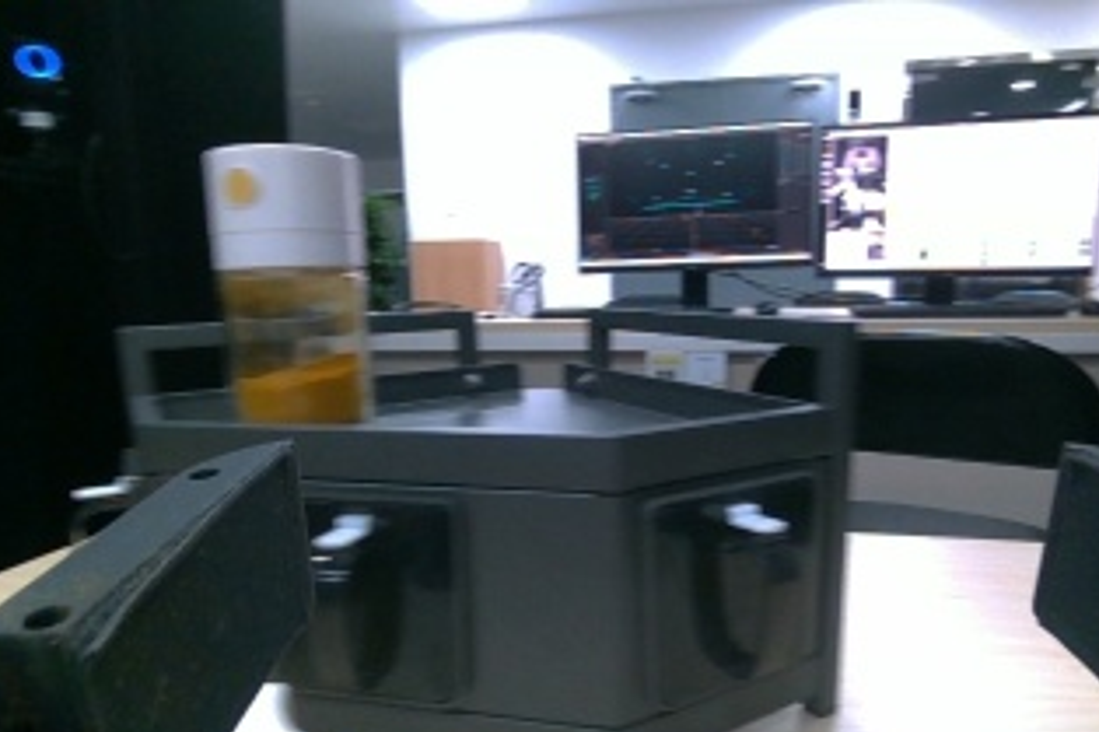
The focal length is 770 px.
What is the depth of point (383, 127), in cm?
417.4
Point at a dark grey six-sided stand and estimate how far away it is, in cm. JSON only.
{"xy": [561, 541], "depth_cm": 21.7}
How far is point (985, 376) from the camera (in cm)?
93.6
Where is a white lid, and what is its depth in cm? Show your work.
Position in the image: (285, 211)
Endpoints: (208, 206), (362, 206)
Apparent span = 362 - 208 = 154 px
Real span ≈ 5.0 cm
Distance = focal length × real span / apparent span = 770 × 5.0 / 154 = 25.0 cm
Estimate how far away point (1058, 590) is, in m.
0.092
